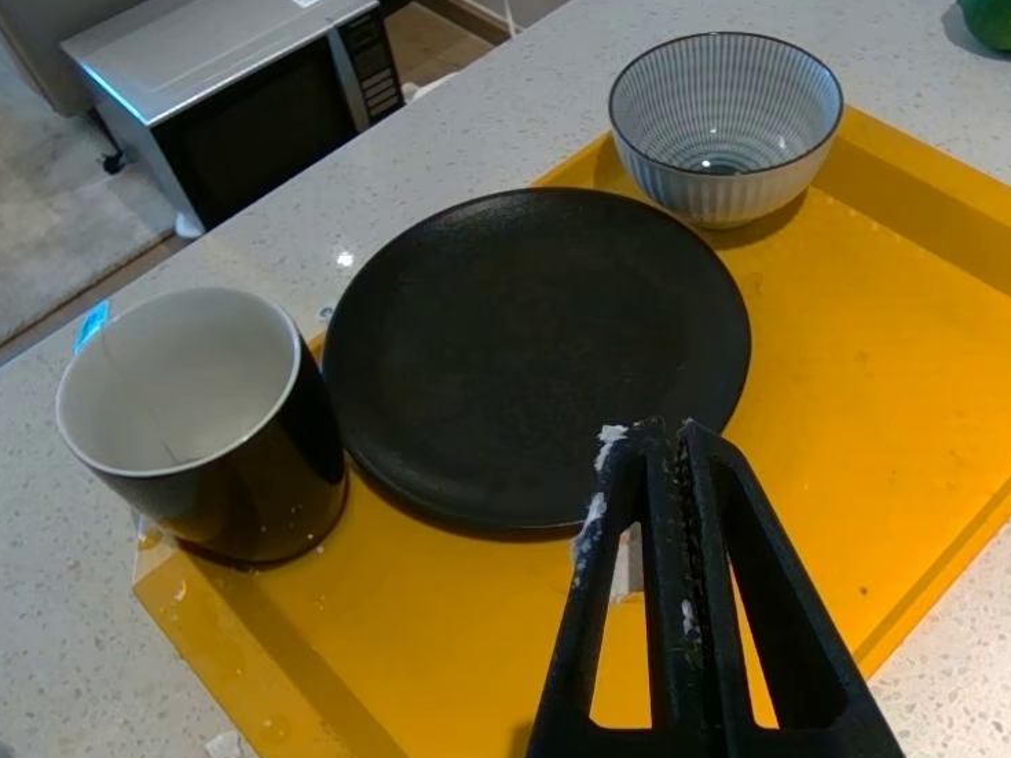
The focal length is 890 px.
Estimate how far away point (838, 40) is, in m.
0.567
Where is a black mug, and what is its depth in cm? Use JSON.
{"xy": [194, 403], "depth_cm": 37.4}
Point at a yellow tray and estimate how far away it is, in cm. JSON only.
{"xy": [947, 348], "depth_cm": 43.4}
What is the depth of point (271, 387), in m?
0.365
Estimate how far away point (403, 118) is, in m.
0.553
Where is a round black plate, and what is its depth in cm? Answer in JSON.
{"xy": [542, 318], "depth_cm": 44.4}
